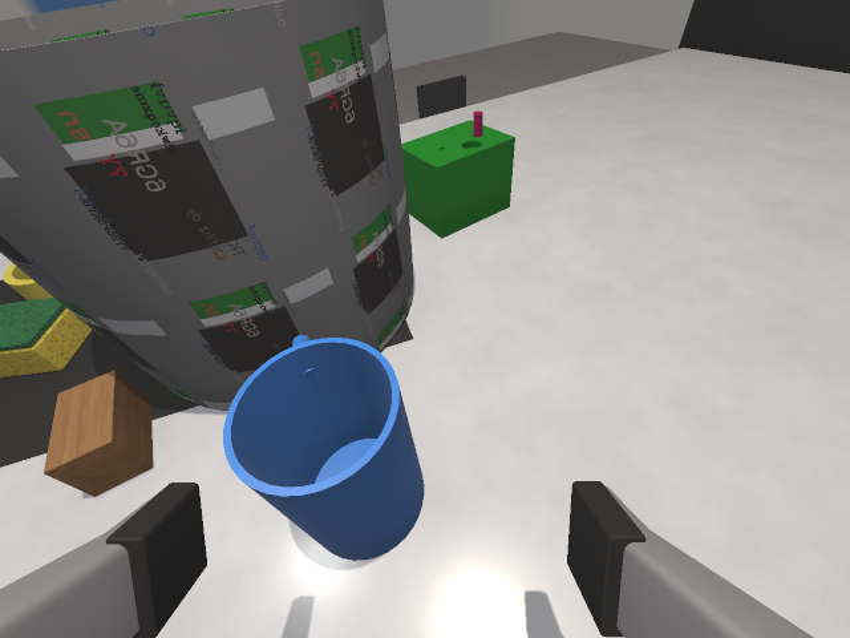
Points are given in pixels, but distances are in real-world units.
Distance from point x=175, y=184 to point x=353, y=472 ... 133 millimeters
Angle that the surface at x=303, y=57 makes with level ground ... 90 deg
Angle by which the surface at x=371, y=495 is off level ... 90 deg
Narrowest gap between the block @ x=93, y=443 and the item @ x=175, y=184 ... 11 millimeters
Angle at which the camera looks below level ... 46 deg
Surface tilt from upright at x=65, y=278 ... 1 deg
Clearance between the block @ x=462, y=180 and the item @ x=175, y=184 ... 44 millimeters
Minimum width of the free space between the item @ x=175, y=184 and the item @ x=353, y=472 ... 8 millimeters
